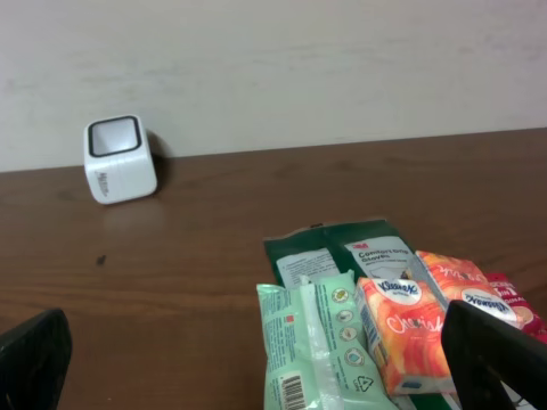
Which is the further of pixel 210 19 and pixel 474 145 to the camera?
pixel 474 145

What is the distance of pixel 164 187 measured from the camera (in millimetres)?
534

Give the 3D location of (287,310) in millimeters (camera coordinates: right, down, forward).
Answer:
(10, 81, 285)

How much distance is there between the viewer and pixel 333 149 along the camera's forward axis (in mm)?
598

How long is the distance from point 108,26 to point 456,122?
54.9 centimetres

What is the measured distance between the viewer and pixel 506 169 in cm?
50.5

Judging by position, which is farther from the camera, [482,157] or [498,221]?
[482,157]

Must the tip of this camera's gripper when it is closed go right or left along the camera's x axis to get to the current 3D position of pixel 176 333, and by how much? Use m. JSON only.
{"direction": "left", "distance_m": 0.076}

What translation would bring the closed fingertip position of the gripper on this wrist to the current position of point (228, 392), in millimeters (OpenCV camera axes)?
(-26, 98, 164)

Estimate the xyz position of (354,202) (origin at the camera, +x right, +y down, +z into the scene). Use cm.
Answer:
(9.9, -0.4, 46.3)

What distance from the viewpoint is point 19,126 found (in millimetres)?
587

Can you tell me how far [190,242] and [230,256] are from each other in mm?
57

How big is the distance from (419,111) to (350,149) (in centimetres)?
12.3

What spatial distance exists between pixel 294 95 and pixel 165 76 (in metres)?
0.199

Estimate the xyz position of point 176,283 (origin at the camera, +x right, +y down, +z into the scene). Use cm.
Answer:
(-9.6, 7.7, 35.8)

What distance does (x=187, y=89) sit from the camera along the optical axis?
564 mm

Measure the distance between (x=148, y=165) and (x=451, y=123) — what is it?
47.1cm

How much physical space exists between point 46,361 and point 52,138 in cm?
62.7

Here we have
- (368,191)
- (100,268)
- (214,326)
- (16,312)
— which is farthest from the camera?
(368,191)

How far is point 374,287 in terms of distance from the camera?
26.6 centimetres

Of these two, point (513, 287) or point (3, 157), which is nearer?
point (513, 287)

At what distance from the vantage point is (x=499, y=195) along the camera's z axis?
45.3cm

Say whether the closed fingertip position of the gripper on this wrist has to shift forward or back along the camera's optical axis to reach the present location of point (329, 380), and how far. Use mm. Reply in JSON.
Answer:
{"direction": "forward", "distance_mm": 139}

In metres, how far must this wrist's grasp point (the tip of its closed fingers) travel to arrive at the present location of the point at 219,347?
0.215

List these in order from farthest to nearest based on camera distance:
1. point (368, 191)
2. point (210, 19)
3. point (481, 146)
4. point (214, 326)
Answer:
point (481, 146), point (210, 19), point (368, 191), point (214, 326)

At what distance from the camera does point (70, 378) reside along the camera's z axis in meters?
0.274

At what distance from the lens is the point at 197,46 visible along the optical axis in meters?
0.532
